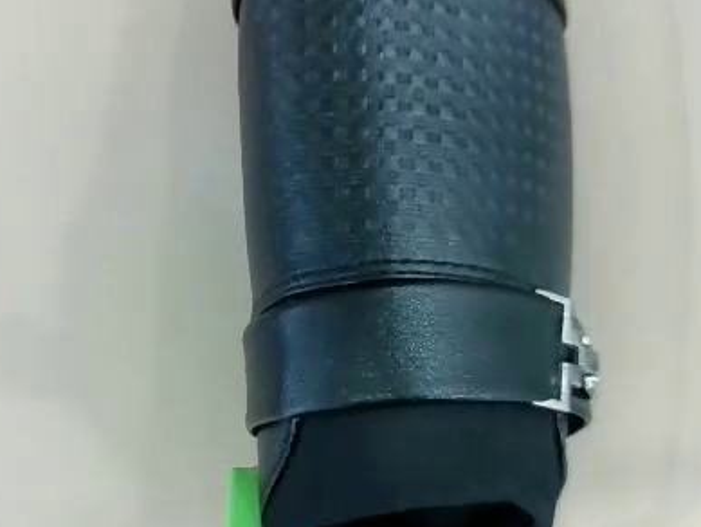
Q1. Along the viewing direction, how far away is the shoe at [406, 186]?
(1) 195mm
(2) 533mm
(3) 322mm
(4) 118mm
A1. 4

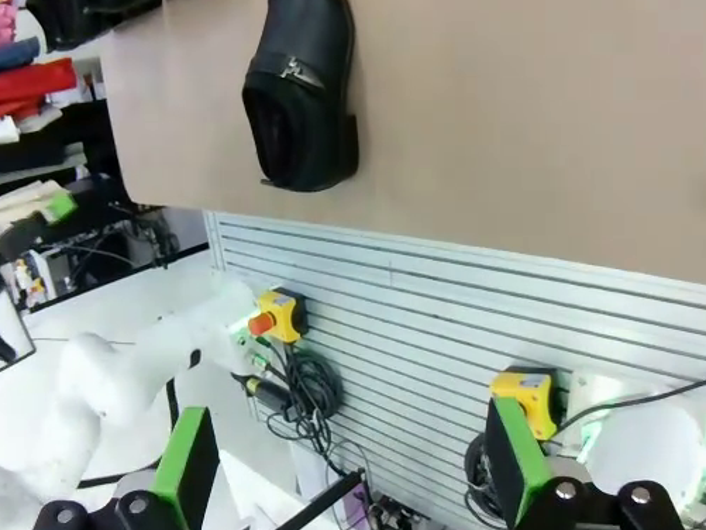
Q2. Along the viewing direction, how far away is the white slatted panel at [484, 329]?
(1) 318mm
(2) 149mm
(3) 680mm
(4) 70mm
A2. 3

